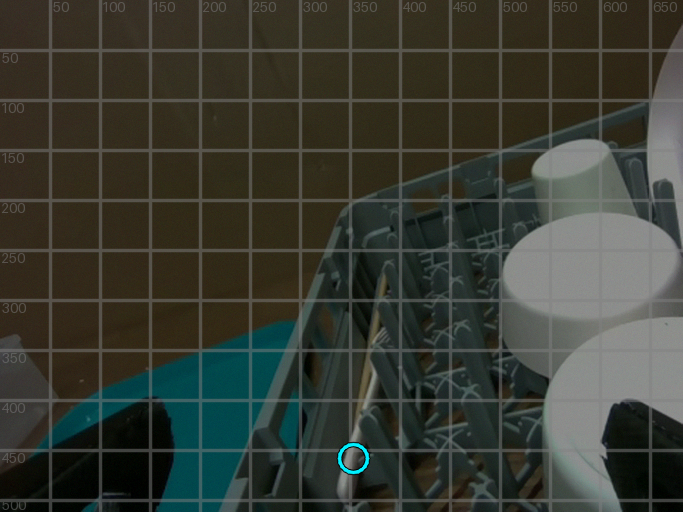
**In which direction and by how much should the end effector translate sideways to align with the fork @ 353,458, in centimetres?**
2.3 centimeters left.

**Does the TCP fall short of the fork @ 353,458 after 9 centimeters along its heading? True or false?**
True.

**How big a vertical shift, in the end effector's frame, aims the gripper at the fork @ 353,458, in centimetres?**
16.4 centimeters down.

